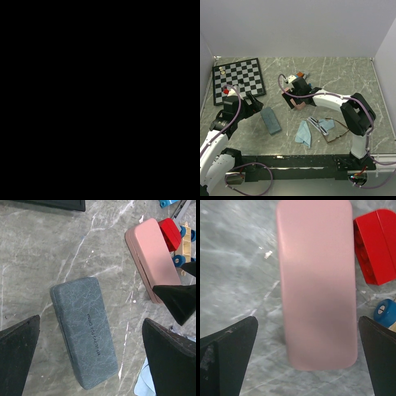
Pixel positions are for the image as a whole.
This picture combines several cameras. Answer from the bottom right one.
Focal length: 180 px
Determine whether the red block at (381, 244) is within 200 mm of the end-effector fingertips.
yes
